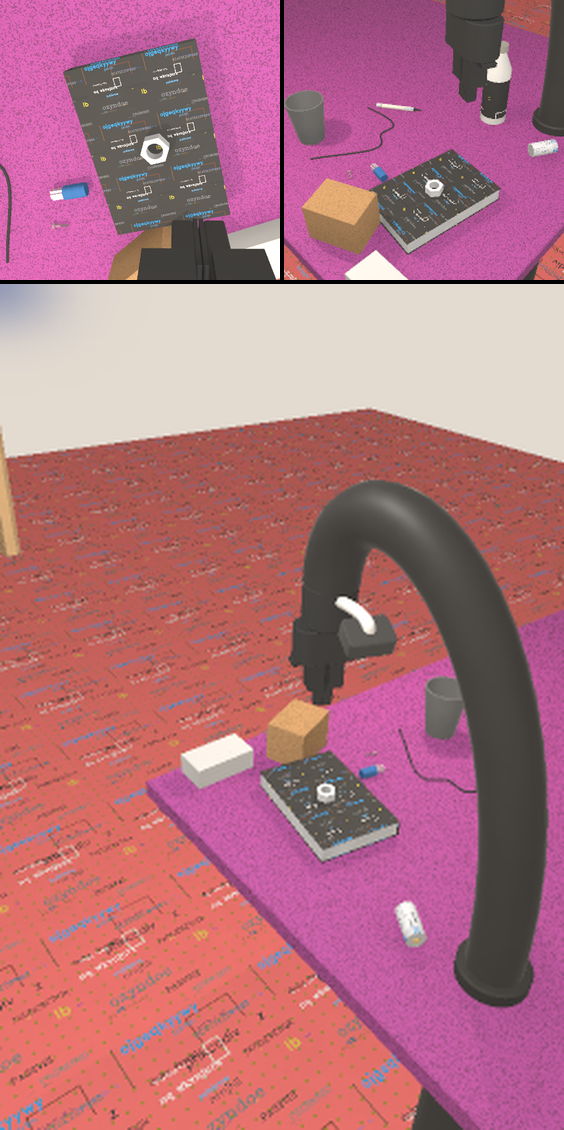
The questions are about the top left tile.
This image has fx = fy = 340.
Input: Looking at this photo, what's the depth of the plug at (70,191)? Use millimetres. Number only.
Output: 390
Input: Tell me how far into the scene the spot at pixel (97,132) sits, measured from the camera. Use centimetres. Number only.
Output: 35.0
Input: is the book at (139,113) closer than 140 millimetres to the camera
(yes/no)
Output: no
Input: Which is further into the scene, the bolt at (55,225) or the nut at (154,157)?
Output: bolt
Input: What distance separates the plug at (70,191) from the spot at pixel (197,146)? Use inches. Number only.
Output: 6.0
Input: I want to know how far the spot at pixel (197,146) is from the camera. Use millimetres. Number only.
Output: 344
